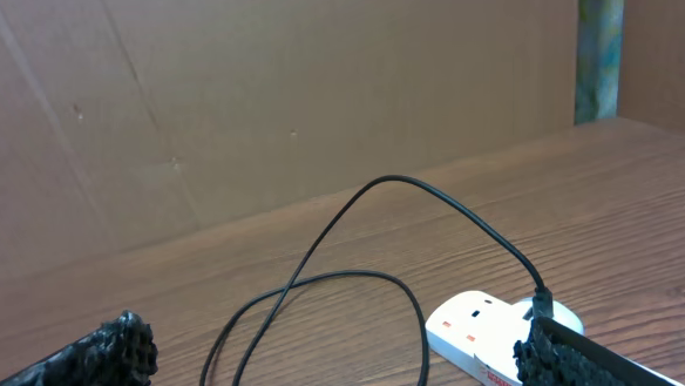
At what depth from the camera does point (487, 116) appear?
0.642 m

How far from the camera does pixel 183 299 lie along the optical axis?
46.2 centimetres

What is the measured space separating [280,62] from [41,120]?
1.172 feet

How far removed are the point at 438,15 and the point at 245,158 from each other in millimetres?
368

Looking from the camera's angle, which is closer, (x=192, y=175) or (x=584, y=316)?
(x=584, y=316)

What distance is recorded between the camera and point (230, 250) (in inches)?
21.62

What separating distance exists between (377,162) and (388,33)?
201mm

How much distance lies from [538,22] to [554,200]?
0.308 metres

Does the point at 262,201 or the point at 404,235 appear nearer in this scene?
the point at 404,235

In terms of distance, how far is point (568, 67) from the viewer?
24.87 inches

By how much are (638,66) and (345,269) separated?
1.886 feet

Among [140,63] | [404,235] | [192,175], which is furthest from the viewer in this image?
[192,175]

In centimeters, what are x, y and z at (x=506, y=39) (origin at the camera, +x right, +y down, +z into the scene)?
(25.9, -24.3, 60.1)

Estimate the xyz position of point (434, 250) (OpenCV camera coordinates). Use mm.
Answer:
(106, 66, 436)

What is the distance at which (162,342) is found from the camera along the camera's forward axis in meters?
0.401

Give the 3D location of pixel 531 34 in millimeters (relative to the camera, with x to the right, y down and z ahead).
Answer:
(301, -252, 603)

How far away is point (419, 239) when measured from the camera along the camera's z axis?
46.3cm

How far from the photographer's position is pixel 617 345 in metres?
0.278

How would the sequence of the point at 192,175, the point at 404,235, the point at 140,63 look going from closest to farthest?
the point at 404,235 < the point at 140,63 < the point at 192,175

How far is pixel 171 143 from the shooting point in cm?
58.6

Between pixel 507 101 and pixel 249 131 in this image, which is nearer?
pixel 249 131

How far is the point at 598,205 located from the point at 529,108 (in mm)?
264

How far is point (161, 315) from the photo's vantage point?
1.458ft
